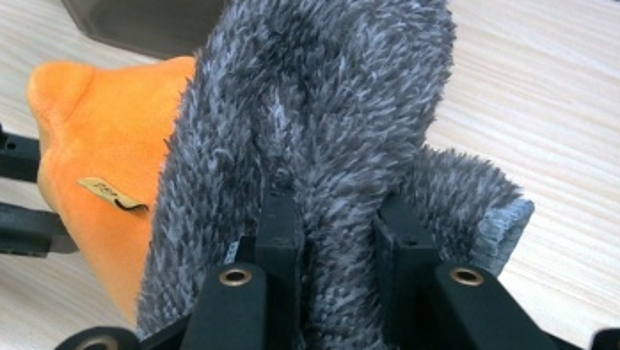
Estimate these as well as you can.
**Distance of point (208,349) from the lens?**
5.2 cm

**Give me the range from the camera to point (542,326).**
20.8 cm

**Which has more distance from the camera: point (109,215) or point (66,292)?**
Point (66,292)

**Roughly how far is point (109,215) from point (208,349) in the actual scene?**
10.1 cm

